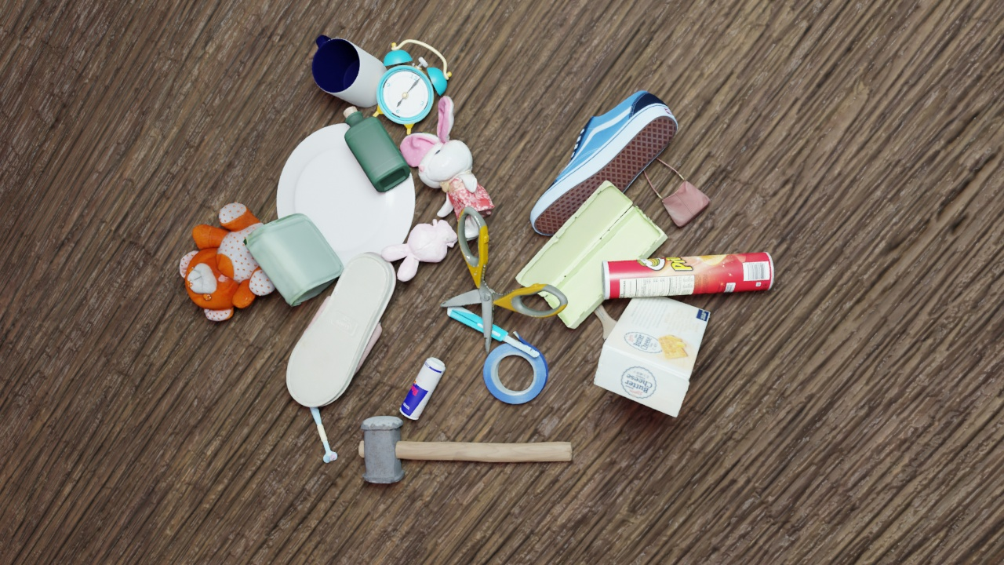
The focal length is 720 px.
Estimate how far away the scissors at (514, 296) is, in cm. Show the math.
Opposite edges: (460, 212), (563, 310)
True size across the view ≈ 19.7 cm
Apparent size = √((563 − 460)² + (310 − 212)²) = 142 px
Distance = focal length × true size ÷ apparent size = 720 × 19.7 ÷ 142 = 99.9 cm
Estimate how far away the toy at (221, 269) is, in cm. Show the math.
Opposite edges: (180, 272), (262, 223)
True size across the view ≈ 15.3 cm
Apparent size = √((262 − 180)² + (272 − 223)²) = 96 px
Distance = focal length × true size ÷ apparent size = 720 × 15.3 ÷ 96 = 114.8 cm
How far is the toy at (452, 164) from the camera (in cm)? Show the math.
Opposite edges: (440, 98), (486, 216)
True size across the view ≈ 18.4 cm
Apparent size = √((486 − 440)² + (216 − 98)²) = 127 px
Distance = focal length × true size ÷ apparent size = 720 × 18.4 ÷ 127 = 104.3 cm
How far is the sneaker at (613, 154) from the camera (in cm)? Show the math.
Opposite edges: (660, 99), (535, 231)
True size across the view ≈ 25.3 cm
Apparent size = √((660 − 535)² + (231 − 99)²) = 182 px
Distance = focal length × true size ÷ apparent size = 720 × 25.3 ÷ 182 = 100.1 cm
